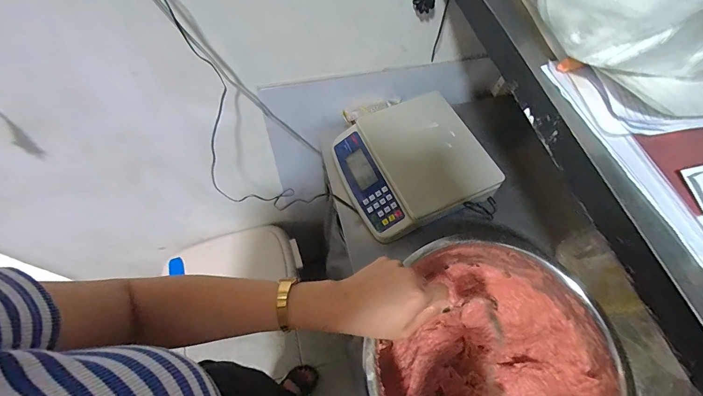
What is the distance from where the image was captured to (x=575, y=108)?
1.023 ft

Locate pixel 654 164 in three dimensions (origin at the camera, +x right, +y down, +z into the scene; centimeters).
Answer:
(24.7, -2.7, 28.0)

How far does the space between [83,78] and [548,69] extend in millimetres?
623

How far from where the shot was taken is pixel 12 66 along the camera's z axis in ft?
1.567

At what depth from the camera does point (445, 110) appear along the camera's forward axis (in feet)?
1.930

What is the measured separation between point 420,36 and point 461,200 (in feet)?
0.887

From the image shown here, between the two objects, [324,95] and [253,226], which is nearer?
[324,95]

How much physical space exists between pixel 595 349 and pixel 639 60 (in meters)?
0.330

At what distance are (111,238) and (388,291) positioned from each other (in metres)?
0.734

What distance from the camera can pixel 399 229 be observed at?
0.540 m

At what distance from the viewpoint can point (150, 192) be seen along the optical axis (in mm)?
743

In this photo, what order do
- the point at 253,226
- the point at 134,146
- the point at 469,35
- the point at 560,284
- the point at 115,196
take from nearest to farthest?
1. the point at 560,284
2. the point at 469,35
3. the point at 134,146
4. the point at 115,196
5. the point at 253,226

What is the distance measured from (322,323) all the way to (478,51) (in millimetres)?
536

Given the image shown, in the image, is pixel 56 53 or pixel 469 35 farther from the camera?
pixel 469 35

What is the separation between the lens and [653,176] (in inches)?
10.96

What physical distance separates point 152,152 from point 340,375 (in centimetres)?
94.5

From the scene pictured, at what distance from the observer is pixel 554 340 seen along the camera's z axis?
0.437 m

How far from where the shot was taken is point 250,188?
30.91 inches

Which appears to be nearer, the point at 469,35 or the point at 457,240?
the point at 457,240

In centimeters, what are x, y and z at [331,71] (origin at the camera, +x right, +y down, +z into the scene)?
(-3.3, -21.1, 57.4)

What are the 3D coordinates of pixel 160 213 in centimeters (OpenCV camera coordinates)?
(-44.0, 3.6, 78.9)

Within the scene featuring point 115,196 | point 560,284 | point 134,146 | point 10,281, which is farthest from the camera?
point 115,196

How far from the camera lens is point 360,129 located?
1.942 feet
